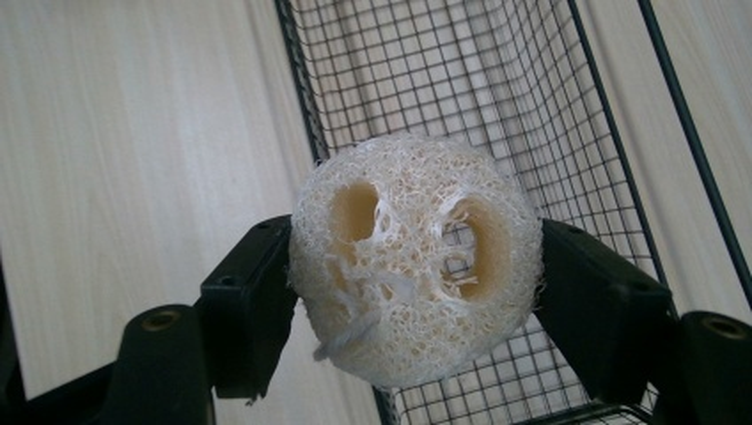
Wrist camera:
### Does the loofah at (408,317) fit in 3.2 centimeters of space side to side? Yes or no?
No.

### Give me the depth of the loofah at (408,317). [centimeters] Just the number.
8.0

